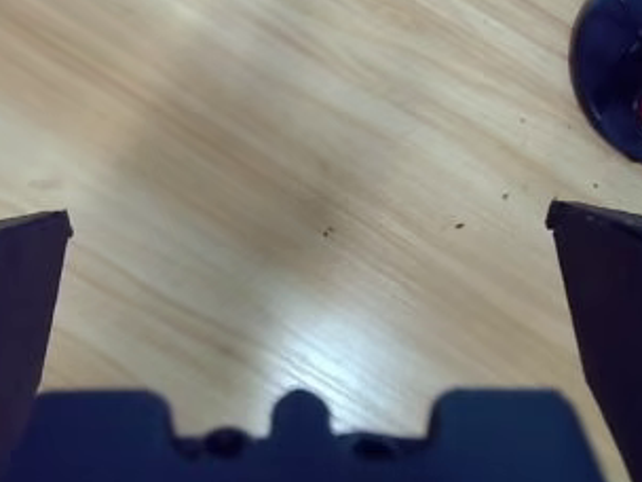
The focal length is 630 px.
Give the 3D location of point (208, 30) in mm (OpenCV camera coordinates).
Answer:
(-56, -103, 307)

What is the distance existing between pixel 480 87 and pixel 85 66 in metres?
0.195

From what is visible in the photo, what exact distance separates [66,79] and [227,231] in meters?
0.106

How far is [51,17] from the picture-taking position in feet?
0.979

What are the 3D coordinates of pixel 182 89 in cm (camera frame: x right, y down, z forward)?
(-6.7, -7.4, 30.3)

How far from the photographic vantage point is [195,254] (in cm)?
29.9

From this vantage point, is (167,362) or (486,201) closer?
(167,362)

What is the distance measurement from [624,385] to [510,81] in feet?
0.833

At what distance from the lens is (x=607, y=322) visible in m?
0.101

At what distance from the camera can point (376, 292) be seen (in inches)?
12.10

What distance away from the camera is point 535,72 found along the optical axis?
324mm

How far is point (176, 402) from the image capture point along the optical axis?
293mm

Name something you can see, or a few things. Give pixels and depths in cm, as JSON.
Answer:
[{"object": "capsule stand", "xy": [617, 70], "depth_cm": 31.9}]

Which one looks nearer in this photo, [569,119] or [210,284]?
[210,284]

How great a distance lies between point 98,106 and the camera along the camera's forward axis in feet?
0.978

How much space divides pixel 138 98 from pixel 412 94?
135 millimetres

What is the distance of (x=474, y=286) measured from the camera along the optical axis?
313 mm
